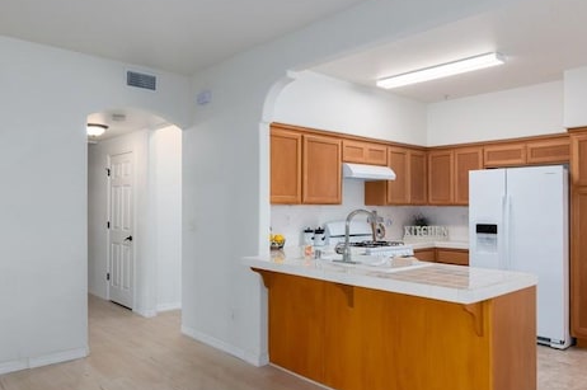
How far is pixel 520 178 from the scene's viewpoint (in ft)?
15.7

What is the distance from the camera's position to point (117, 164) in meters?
6.30

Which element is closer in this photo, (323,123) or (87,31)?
(87,31)

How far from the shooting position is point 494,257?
4.91 m

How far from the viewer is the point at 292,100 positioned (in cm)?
459

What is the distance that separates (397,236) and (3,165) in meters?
4.54

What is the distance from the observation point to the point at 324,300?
341 centimetres

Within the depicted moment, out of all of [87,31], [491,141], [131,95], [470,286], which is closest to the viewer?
[470,286]

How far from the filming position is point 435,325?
8.92 feet

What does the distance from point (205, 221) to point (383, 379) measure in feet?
7.48

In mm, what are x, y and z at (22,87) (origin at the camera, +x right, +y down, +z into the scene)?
(-2212, -879, 3719)

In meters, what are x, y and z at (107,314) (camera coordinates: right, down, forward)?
(-2.31, 1.48, 5.61)

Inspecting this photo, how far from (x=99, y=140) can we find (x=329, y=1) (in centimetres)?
481

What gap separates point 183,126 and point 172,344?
2.18 m

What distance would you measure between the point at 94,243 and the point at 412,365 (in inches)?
215

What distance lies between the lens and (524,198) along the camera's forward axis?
15.6ft

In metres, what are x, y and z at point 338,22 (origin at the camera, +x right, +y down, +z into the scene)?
(0.31, -1.20, 3.29)

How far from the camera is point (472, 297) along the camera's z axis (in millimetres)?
2329

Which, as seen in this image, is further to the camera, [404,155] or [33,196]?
[404,155]

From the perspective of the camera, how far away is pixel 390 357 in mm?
2937

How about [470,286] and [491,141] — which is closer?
[470,286]

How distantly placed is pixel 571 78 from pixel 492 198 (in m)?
1.36

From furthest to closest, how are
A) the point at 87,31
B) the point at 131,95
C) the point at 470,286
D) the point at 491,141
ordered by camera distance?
the point at 491,141
the point at 131,95
the point at 87,31
the point at 470,286
